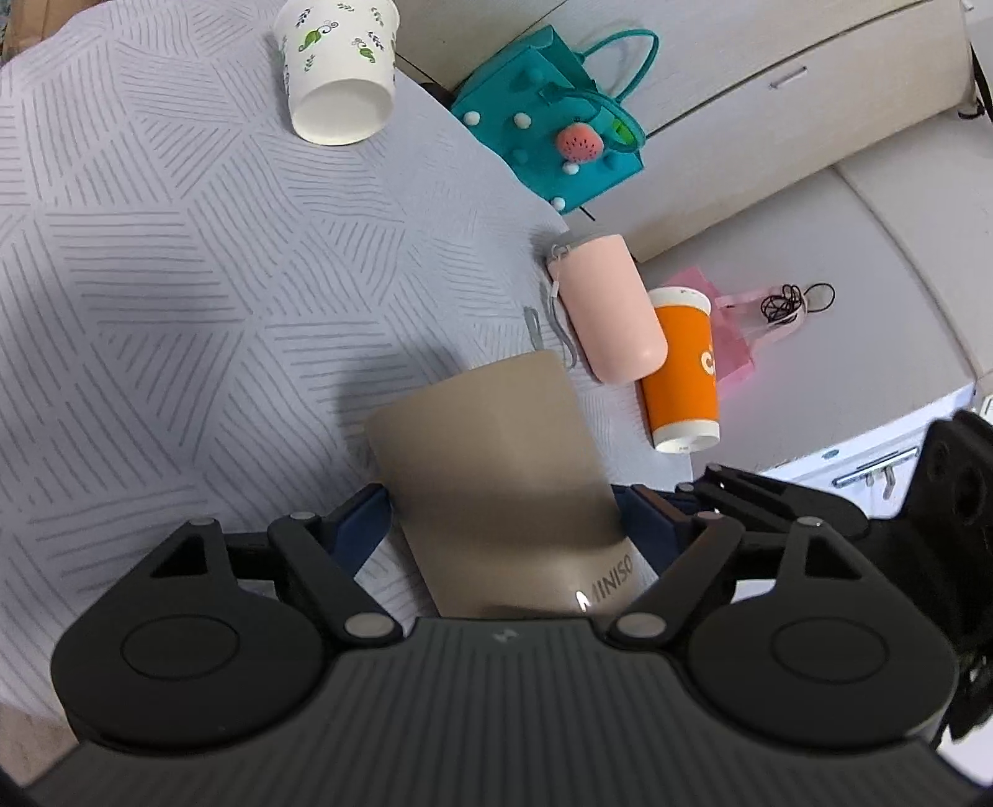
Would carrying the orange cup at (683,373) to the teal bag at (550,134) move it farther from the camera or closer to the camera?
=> farther
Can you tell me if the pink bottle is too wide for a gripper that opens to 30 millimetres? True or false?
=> true
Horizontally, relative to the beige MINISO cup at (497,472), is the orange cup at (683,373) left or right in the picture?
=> right
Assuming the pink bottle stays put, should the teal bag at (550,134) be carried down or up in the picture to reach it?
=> down
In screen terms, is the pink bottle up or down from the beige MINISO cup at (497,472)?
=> up
